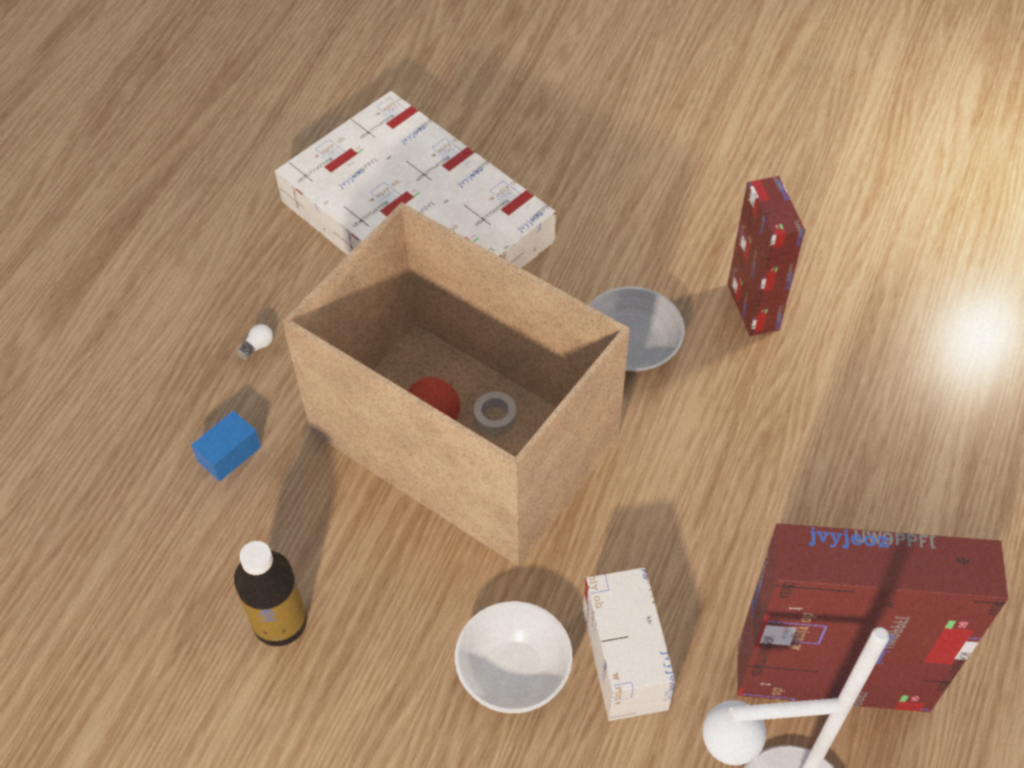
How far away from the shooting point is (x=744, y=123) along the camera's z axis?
1.86m

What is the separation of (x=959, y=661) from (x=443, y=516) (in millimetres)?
567

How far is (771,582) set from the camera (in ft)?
3.96

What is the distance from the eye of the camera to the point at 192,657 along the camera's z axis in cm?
143.2

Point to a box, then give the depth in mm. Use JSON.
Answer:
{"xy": [415, 175], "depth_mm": 1731}

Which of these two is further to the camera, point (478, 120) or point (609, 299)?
point (478, 120)

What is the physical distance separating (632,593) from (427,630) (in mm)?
229

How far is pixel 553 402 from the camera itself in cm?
159.5

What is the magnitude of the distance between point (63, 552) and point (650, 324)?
28.97 inches

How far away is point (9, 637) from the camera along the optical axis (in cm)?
144.7

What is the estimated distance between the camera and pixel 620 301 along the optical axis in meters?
1.67

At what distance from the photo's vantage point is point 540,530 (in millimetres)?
1489

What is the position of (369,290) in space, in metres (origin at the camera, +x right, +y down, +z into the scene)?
(-0.160, -0.105, 1.521)

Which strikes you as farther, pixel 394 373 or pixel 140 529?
pixel 394 373

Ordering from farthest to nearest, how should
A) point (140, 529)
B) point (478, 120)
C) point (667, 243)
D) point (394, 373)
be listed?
point (478, 120), point (667, 243), point (394, 373), point (140, 529)

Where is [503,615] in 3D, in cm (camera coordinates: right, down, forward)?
(-0.9, 24.4, 142.5)

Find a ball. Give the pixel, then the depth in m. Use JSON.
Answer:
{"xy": [733, 735], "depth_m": 1.111}

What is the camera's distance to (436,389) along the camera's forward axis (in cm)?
153.7

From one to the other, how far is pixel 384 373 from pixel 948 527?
26.57 inches
